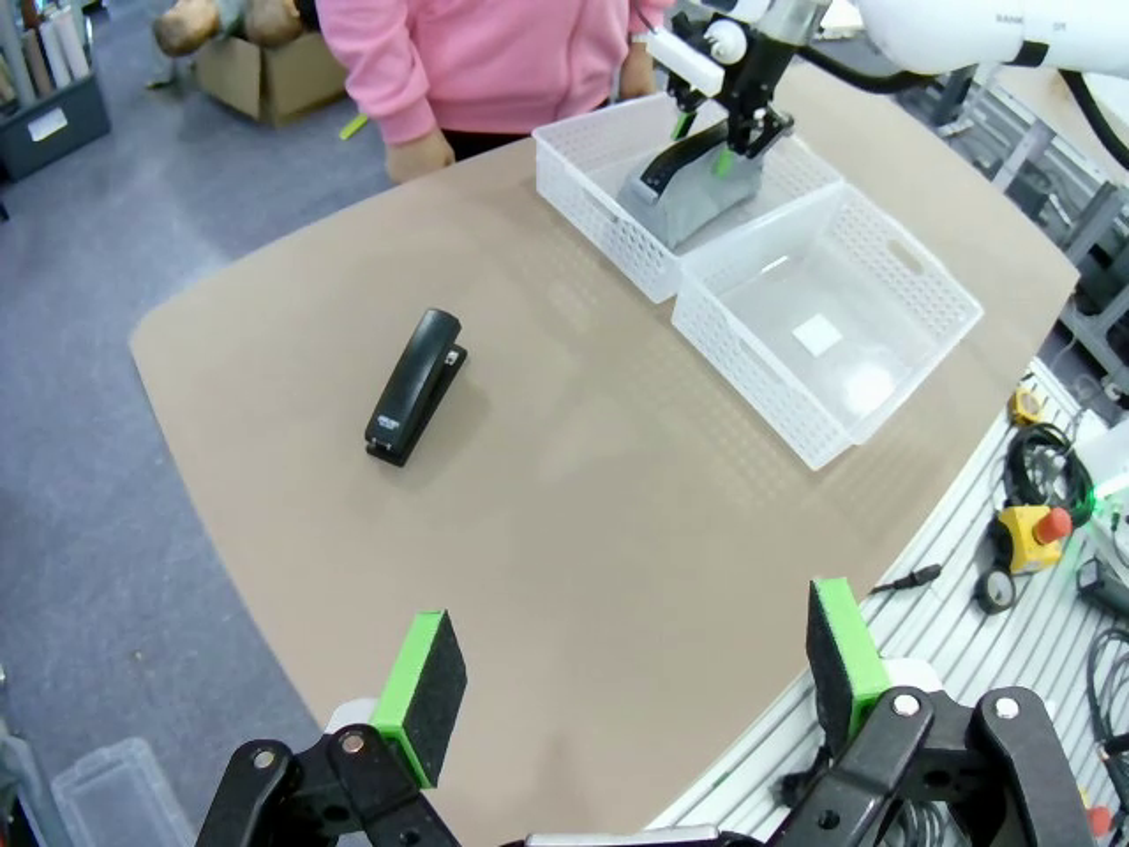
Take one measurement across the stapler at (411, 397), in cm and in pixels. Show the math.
Physical size ≈ 12.0 cm
Edge pixels: (380, 458), (454, 317)
Size in pixels = √((454 − 380)² + (458 − 317)²) = 159 px
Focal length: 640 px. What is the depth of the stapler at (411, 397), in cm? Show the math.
Depth = focal length × physical size ÷ size in pixels = 640 × 12.0 ÷ 159 = 48.3 cm
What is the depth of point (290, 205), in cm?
183.2
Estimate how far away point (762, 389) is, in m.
0.53
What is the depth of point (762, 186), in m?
0.72
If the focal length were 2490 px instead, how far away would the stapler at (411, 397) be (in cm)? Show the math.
Depth = focal length × physical size ÷ size in pixels = 2490 × 12.0 ÷ 159 = 187.9 cm
